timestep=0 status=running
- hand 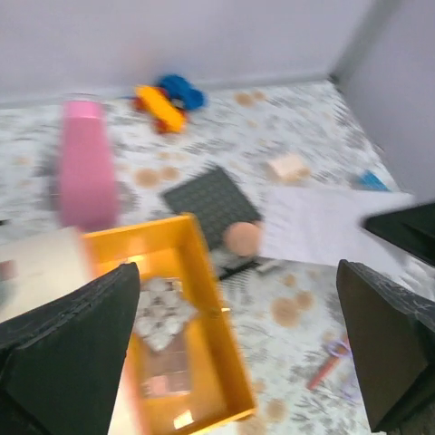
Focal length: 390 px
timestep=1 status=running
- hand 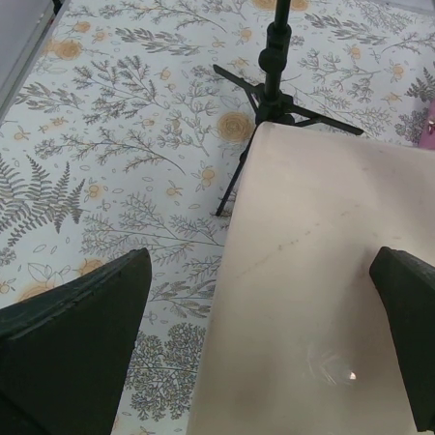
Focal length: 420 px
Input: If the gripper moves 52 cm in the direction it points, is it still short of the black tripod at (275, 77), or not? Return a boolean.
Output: False
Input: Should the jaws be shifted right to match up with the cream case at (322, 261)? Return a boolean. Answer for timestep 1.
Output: True
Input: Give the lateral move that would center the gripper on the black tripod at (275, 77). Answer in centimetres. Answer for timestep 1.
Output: Right: 0.7 cm.
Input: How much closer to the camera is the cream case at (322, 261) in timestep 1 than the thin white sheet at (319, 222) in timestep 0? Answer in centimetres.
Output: 25.3 cm.
